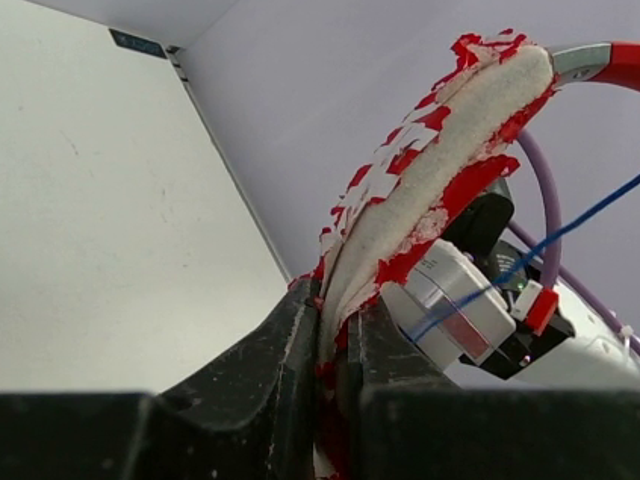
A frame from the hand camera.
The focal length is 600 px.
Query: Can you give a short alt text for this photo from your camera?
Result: Dark gripper fingers hold a curved band with flaking red covering, with a white surface and robotic equipment behind it.
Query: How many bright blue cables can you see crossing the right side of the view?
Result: One
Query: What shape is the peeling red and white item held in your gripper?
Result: A curved arc
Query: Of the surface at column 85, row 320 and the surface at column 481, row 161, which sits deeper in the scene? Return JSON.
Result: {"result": "surface at column 85, row 320"}
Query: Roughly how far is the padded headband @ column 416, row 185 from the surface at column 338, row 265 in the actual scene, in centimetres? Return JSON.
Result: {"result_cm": 2.3}
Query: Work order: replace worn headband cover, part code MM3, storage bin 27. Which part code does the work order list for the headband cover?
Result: The work order lists part code MM3.
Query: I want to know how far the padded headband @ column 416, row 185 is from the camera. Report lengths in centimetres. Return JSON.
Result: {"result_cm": 12.0}
